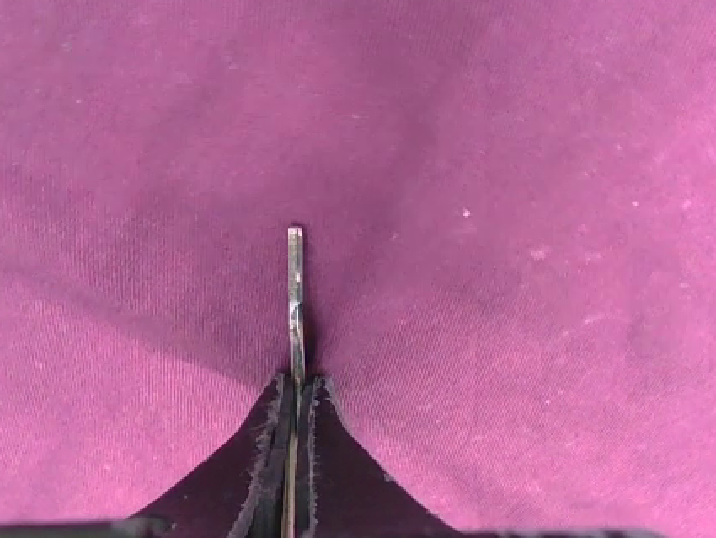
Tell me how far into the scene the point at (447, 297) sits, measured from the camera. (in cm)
13 cm

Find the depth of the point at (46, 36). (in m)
0.10 m

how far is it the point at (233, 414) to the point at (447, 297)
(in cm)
6 cm

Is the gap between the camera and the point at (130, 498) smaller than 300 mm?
yes

